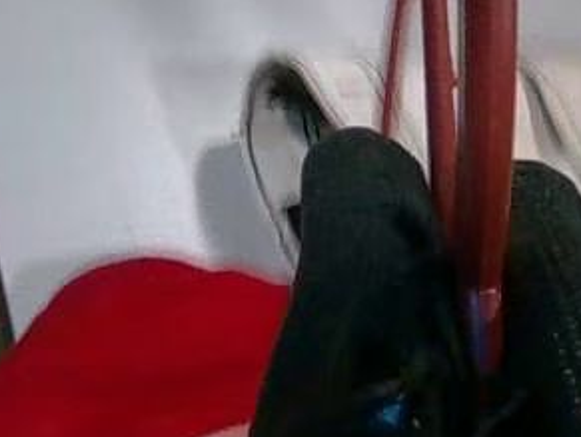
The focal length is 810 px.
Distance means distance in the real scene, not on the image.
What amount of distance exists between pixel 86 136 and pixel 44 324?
0.258 feet

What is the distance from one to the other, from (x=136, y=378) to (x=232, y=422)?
30mm

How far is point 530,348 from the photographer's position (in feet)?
0.206

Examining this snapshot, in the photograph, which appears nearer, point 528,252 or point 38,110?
point 528,252

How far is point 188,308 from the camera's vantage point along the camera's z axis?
0.253 meters

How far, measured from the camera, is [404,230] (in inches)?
2.74

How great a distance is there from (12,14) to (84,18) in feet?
0.085

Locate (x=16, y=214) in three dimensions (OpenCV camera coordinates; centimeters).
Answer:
(-8.8, -0.2, 27.5)

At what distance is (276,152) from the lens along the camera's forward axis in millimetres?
310

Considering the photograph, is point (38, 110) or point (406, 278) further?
point (38, 110)

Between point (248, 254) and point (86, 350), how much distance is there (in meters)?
0.073

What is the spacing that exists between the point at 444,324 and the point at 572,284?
0.040 feet

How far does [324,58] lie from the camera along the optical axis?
0.917ft

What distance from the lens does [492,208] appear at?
0.218 ft

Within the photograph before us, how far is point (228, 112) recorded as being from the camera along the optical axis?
321 millimetres

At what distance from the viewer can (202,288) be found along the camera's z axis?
25.9 centimetres

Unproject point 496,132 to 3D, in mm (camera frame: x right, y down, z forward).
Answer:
(17, -7, 64)

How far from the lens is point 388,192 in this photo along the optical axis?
7.5 centimetres

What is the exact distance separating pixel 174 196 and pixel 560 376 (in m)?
0.244

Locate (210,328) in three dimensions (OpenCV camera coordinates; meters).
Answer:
(-0.023, 0.032, 0.251)

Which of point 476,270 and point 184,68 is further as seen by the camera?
point 184,68
